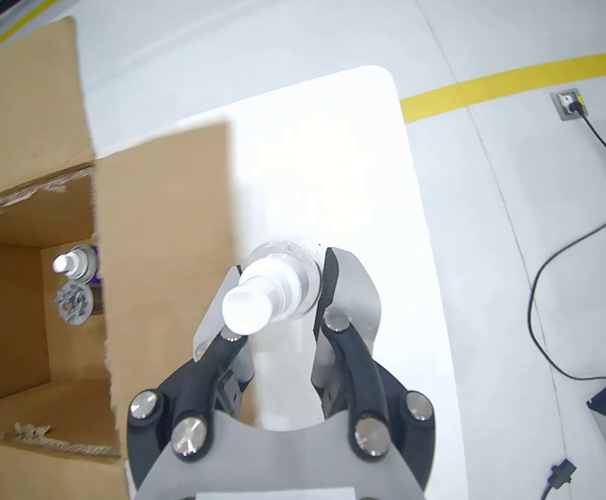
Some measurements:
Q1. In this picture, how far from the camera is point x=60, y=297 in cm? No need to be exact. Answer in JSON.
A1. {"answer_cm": 29}

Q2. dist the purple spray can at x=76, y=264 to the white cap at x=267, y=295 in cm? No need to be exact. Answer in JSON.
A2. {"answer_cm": 26}

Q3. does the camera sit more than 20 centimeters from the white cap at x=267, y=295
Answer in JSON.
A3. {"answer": false}

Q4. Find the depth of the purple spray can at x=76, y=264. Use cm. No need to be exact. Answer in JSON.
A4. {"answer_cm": 23}

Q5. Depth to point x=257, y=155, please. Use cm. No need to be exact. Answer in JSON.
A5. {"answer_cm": 34}

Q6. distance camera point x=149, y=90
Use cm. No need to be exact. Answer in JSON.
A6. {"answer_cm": 111}

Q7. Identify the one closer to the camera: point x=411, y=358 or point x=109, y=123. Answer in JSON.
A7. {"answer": "point x=411, y=358"}

